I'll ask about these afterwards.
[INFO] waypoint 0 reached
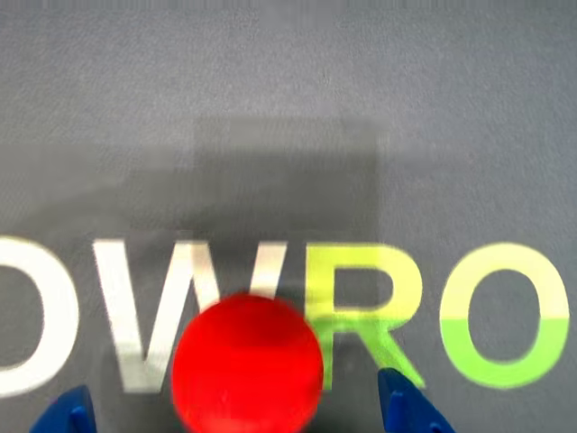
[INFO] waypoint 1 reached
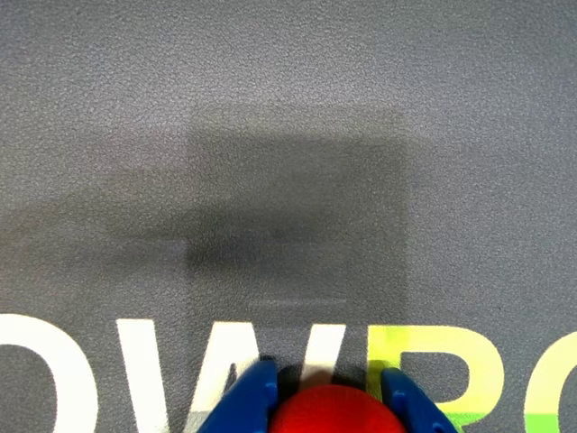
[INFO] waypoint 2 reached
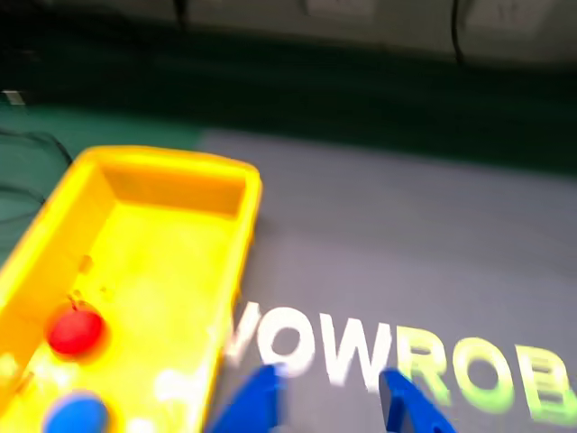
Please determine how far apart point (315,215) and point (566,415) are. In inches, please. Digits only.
9.6
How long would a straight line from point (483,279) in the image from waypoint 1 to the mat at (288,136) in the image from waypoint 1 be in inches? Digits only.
2.4
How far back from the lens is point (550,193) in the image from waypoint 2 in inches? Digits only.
12.9
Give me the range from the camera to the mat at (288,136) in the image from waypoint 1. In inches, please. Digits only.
3.0
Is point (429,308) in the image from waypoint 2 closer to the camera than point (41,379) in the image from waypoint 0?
No.
